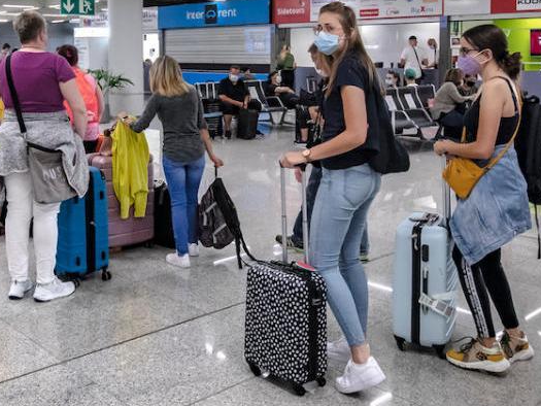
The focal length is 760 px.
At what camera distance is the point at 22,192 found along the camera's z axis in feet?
14.3

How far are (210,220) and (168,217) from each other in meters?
0.89

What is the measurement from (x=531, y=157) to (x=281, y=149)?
8669 millimetres

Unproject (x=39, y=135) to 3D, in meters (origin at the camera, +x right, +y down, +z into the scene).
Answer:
(-1.31, -0.38, 4.23)

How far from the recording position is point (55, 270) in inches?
196

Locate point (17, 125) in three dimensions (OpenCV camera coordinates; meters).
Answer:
(-1.45, -0.44, 4.26)

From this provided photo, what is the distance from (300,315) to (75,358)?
3.95 ft

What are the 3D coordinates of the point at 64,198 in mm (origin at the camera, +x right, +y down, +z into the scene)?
(-1195, -29, 4365)

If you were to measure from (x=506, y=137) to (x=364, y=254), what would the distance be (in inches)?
69.4

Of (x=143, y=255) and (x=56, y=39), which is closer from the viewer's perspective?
(x=143, y=255)

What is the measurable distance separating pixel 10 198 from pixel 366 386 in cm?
233

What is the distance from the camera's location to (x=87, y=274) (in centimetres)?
502

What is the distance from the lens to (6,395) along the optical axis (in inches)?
130

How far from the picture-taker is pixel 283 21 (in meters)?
21.7

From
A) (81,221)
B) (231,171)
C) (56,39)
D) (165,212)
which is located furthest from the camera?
(56,39)

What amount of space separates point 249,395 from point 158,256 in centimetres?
239

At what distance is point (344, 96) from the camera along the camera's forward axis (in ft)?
9.82

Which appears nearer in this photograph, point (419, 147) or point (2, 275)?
point (2, 275)

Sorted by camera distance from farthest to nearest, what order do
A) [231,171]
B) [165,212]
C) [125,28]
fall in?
[125,28] > [231,171] > [165,212]

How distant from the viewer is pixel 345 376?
328cm

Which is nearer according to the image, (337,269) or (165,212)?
(337,269)

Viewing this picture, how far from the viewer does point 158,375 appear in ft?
11.4

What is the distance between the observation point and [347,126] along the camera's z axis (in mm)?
2988
